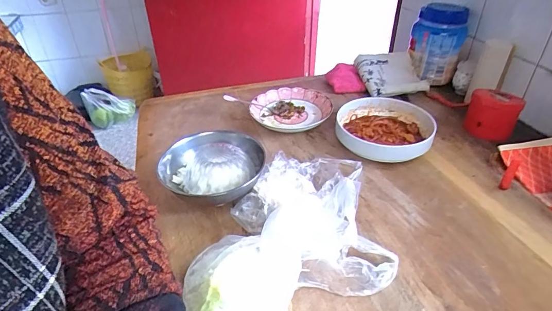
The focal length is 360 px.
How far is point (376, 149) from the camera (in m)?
0.772
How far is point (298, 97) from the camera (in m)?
0.886
